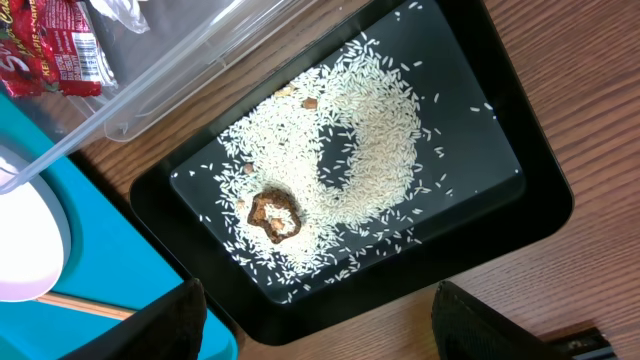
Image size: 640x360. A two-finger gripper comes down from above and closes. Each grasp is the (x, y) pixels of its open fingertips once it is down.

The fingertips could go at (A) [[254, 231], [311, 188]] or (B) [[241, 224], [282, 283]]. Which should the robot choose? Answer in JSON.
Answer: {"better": "A", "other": "misses"}

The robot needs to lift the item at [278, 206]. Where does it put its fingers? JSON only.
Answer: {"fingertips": [[248, 177], [298, 241]]}

